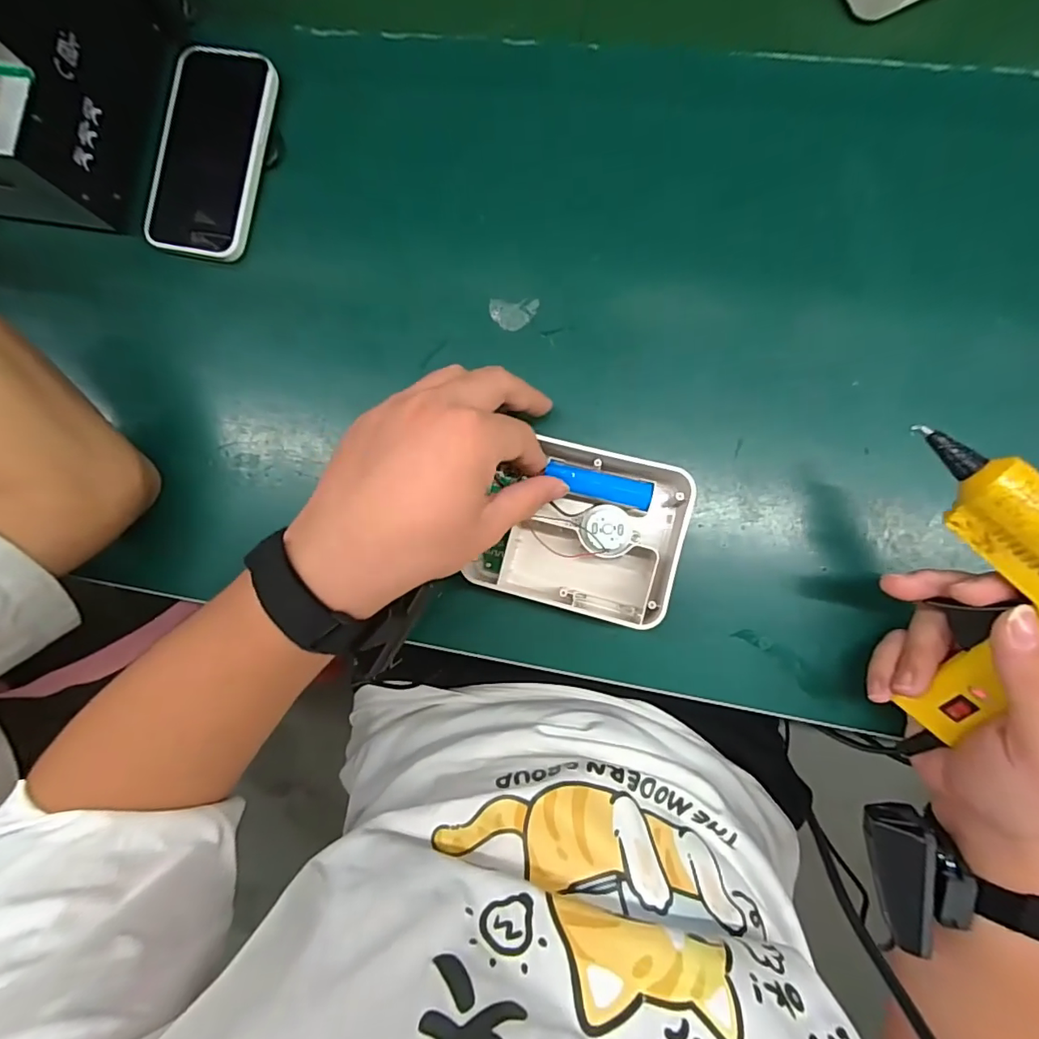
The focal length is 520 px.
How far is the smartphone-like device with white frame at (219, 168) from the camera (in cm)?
38.3
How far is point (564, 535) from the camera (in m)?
0.308
